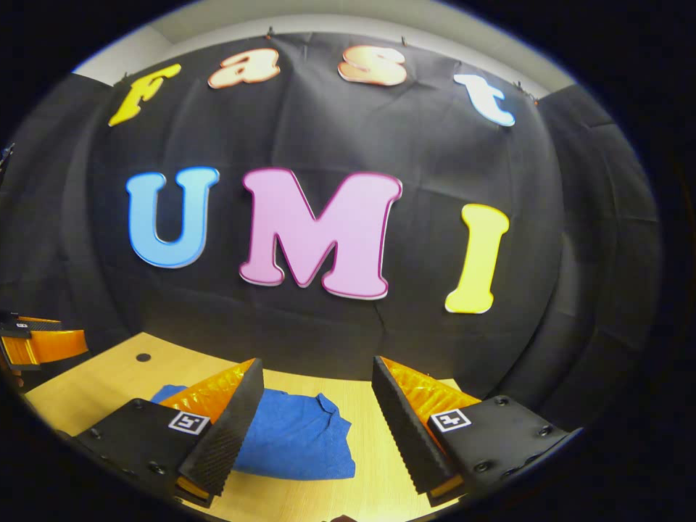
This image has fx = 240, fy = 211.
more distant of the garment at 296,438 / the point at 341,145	the point at 341,145
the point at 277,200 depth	52 cm
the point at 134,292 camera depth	55 cm
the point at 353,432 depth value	40 cm
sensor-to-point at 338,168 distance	50 cm
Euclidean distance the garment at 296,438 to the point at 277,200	61 cm
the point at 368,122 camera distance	49 cm
